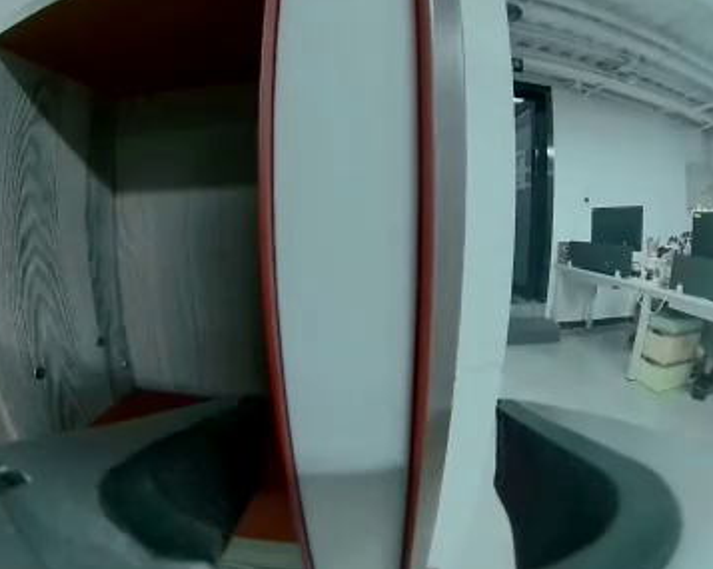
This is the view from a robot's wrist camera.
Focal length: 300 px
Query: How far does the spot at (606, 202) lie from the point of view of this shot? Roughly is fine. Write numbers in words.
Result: Two hundred sixty centimetres
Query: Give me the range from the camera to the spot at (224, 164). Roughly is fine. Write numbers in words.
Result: Twenty-one centimetres
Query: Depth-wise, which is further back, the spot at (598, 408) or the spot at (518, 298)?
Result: The spot at (518, 298)
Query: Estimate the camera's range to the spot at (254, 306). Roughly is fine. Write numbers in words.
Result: Eighteen centimetres
